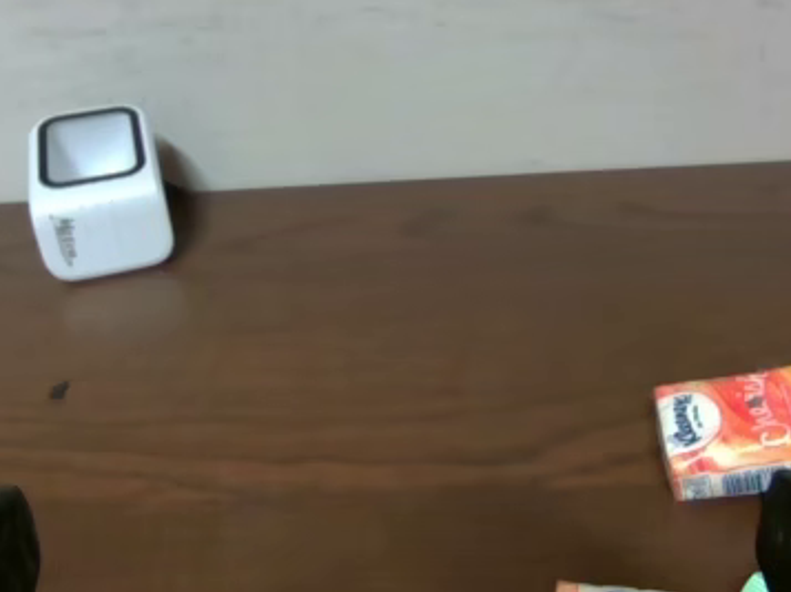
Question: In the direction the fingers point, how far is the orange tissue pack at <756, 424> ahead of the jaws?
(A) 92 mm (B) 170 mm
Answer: B

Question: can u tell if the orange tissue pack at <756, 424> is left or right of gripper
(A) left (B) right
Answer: B

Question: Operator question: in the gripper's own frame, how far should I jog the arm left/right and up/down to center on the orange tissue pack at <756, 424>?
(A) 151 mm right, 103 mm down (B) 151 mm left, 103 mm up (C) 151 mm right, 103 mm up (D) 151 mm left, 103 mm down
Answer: A

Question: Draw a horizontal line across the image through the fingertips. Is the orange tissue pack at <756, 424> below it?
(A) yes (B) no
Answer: B

